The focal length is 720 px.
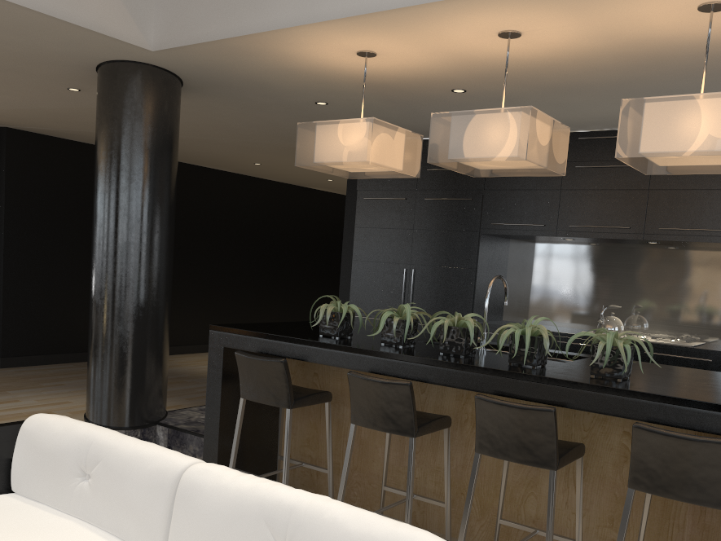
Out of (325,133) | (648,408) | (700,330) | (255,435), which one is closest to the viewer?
(648,408)

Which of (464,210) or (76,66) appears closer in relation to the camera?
(76,66)

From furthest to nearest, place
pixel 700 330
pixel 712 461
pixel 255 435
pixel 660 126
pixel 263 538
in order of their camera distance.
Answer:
pixel 700 330
pixel 255 435
pixel 660 126
pixel 712 461
pixel 263 538

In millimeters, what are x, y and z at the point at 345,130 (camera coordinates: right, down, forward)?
(-84, -780, 4133)

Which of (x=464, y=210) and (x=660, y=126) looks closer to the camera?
(x=660, y=126)

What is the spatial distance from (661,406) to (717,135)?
1.14m

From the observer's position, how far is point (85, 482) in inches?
101

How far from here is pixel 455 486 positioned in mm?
3961

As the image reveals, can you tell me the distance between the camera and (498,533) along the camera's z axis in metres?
3.57

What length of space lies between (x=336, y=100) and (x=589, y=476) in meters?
3.45

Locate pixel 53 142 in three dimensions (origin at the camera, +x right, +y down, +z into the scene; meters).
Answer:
(-3.64, -1.50, 8.60)

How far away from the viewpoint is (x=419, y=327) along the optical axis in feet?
23.1

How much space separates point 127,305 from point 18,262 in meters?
4.08

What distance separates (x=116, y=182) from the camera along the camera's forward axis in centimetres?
496

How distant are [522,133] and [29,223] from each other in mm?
6713

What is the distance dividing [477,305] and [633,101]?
370 centimetres

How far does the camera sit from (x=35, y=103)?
6.68m

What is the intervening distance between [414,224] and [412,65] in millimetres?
2651

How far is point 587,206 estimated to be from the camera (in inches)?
243

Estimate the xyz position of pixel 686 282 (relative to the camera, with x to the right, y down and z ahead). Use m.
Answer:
(2.83, 0.11, 6.34)

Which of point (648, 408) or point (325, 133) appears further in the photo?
point (325, 133)

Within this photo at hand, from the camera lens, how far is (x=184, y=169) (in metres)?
10.3

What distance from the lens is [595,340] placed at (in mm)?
3399
